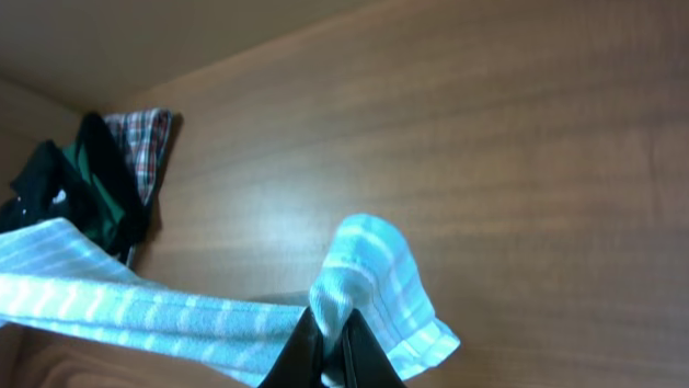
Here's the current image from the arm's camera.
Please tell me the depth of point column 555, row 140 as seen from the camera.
38.9 cm
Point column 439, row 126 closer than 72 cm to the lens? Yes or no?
Yes
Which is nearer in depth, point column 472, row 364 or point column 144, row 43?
Point column 472, row 364
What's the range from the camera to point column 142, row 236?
65.0 cm
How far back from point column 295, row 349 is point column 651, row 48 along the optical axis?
30.4 cm
